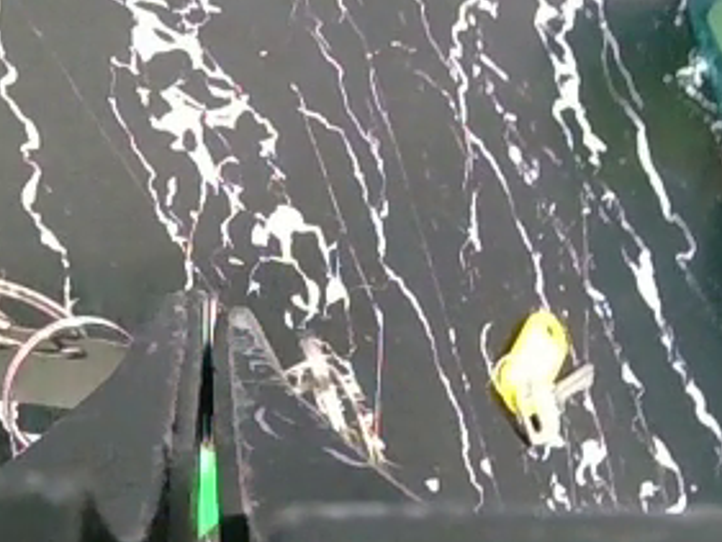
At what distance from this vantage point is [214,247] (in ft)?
1.102

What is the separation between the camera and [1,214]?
0.962 feet

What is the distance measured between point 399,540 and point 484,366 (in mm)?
357

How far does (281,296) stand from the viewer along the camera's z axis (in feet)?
1.134

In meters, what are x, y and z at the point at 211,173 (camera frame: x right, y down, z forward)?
(-0.052, -0.034, 0.347)

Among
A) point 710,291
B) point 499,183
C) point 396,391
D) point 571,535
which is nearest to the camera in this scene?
point 571,535

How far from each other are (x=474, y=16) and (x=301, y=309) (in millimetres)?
195

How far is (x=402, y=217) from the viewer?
0.394 m

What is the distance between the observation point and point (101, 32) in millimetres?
340

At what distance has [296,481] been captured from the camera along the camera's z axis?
0.085m

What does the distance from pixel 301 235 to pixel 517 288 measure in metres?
0.103

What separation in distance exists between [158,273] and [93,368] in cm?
4.1

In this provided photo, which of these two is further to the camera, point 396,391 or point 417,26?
point 417,26

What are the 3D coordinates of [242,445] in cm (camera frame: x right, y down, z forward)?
(-1.1, 1.6, 9.0)

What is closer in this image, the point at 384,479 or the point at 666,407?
the point at 384,479

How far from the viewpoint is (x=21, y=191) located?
300mm

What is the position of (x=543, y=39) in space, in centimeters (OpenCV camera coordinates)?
(8.8, -11.3, 49.8)

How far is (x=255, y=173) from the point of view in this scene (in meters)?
0.359

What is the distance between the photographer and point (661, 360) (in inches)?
17.90

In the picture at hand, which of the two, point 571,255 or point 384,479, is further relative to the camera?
point 571,255

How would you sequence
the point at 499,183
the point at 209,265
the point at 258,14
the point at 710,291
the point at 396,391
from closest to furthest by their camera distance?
the point at 209,265 < the point at 396,391 < the point at 258,14 < the point at 499,183 < the point at 710,291

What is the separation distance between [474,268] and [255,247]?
10.1 cm

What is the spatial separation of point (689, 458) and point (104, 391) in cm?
37.8
